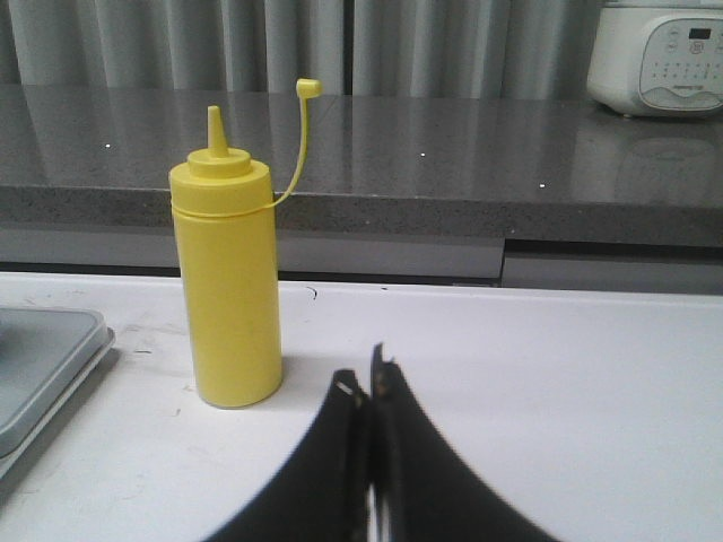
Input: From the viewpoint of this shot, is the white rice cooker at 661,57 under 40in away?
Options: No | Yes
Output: Yes
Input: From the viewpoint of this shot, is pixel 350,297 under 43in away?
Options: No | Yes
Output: Yes
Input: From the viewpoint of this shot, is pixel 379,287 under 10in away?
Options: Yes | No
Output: No
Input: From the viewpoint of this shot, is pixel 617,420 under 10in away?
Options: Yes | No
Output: No
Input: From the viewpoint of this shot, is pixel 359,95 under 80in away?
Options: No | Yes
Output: Yes
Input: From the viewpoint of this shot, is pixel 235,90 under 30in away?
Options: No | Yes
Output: No
